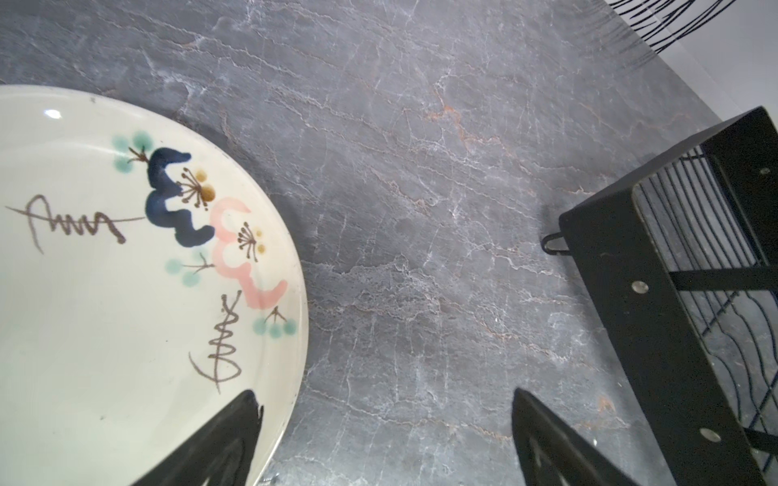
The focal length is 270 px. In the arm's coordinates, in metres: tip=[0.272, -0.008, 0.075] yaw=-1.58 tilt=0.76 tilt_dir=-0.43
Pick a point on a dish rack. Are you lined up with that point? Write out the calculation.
Dish rack: at (671, 238)
Where the gripper would land, going straight down: (343, 362)
Offset right in the picture: about 0.337 m
Offset up in the picture: about 0.092 m
Picture right, in the arm's axes = (cos(yaw), sin(yaw)) = (cos(-1.58), sin(-1.58)) = (-0.009, -1.000)
Picture up, in the arm's axes = (-sin(yaw), cos(yaw)) = (1.000, -0.009)
Move = offset right * picture right + offset up * picture up = 0.337 * (-0.009, -1.000) + 0.092 * (1.000, -0.009) = (0.089, -0.338) m
Goal = tip + move = (0.272, -0.008) + (0.089, -0.338) = (0.361, -0.346) m
Distance to move = sqrt(0.089^2 + (-0.338)^2) = 0.350 m
Lined up (within 0.02 m)? 0.350 >= 0.02, so no
